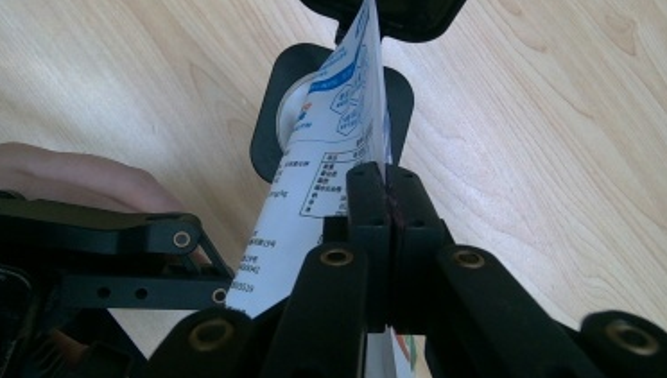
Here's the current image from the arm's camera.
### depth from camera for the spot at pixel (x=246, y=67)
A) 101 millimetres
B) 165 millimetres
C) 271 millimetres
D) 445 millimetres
C)

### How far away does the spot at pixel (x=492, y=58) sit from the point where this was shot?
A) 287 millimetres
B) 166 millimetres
A)

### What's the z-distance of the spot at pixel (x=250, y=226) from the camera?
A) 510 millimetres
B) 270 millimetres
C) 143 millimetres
B)

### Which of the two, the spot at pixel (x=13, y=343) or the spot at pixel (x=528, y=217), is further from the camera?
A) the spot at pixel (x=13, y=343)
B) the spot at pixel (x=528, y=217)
B)

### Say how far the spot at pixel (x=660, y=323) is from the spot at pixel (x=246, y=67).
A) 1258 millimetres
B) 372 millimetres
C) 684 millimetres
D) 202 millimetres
B)

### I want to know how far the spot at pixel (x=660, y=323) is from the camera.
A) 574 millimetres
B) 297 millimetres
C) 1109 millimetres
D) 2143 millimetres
B)

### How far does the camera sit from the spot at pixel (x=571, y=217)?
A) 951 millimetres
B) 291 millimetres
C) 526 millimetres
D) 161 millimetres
B)

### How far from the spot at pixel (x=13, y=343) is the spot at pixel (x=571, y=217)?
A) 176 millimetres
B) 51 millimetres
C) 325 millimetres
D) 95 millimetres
C)

